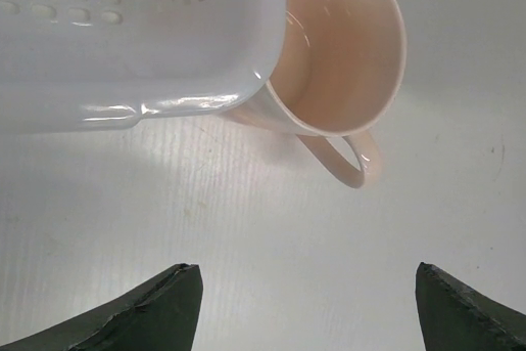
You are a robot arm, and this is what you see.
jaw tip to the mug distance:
0.160 m
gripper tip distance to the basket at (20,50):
0.189 m
